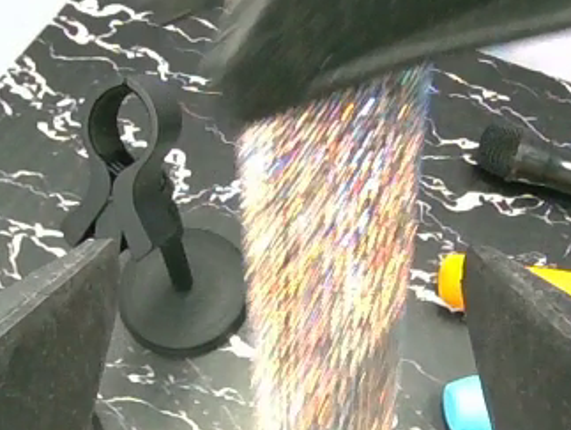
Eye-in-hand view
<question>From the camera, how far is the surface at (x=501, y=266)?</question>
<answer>Around 5.0 inches.</answer>
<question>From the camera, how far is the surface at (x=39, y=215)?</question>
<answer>Around 24.4 inches.</answer>
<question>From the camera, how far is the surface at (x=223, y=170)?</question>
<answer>Around 25.2 inches.</answer>
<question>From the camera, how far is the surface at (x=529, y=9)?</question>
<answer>Around 4.6 inches.</answer>
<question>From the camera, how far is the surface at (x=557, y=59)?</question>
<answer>Around 27.0 inches.</answer>
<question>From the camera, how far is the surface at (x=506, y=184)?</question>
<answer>Around 24.9 inches.</answer>
